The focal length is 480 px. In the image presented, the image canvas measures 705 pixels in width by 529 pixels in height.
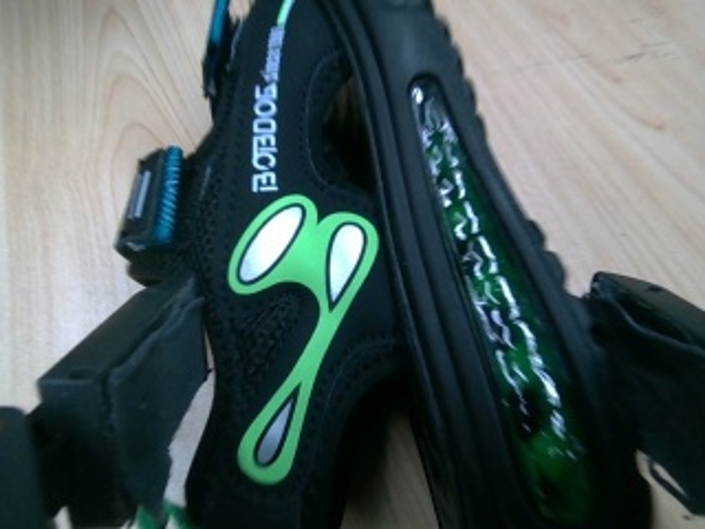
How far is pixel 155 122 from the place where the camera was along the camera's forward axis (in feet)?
0.636

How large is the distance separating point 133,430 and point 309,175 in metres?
0.056

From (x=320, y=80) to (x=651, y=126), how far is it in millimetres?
188

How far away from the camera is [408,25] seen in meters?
0.102

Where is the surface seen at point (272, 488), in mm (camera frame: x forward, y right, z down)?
(84, -14, 39)

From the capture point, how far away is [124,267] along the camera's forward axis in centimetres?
16.0

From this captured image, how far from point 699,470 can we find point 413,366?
0.146ft

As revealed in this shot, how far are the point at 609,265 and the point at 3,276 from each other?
21.2cm

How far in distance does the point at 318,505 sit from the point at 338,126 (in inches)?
3.03

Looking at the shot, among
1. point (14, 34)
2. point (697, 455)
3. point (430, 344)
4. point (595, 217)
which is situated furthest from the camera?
point (14, 34)

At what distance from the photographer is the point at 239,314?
0.081 metres

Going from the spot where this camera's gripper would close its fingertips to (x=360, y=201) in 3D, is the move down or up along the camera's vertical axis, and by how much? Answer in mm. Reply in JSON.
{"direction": "up", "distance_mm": 19}

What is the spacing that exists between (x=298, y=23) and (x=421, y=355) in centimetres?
8.0

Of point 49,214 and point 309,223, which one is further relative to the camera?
point 49,214

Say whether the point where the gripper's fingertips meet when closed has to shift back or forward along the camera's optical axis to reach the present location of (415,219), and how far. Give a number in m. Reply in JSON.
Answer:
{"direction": "back", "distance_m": 0.020}

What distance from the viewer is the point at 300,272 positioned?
0.091 metres

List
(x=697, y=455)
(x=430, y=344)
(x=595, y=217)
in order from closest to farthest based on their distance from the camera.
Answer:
(x=697, y=455) → (x=430, y=344) → (x=595, y=217)

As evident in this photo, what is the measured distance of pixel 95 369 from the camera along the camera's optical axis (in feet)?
0.192

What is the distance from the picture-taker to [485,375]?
84mm

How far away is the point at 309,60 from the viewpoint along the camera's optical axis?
106 millimetres

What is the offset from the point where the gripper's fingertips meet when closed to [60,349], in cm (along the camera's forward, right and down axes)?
(3.3, -9.8, 1.9)

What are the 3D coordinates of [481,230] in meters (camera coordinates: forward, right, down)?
(0.090, 0.024, -0.006)

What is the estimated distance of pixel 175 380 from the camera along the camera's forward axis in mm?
75

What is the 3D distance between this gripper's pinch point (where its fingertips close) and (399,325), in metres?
0.022

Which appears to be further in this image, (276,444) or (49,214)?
(49,214)

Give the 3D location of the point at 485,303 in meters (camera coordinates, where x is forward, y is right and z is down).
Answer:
(0.087, 0.024, 0.007)

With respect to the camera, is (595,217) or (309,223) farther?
(595,217)
